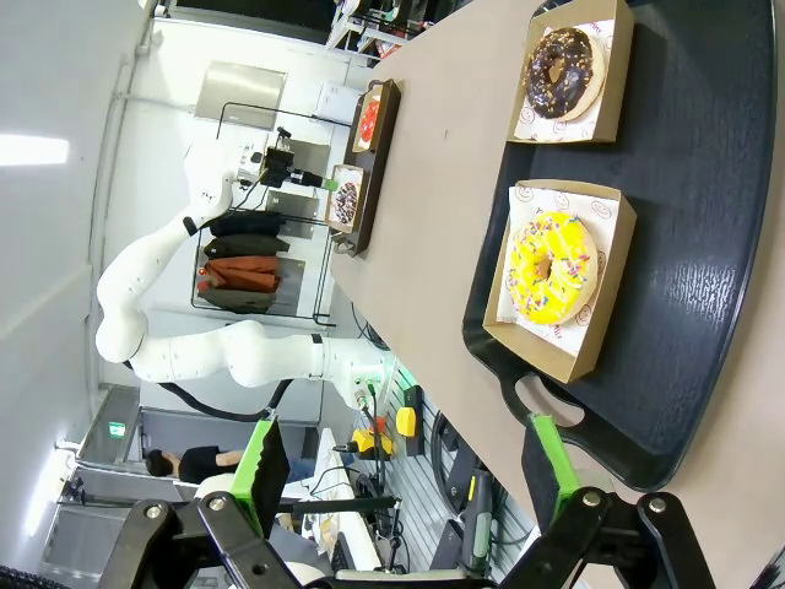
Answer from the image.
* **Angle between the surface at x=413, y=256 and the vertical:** 90 deg
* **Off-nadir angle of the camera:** 69 deg
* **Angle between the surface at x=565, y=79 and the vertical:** 85 deg
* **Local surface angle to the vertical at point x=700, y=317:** 90 deg
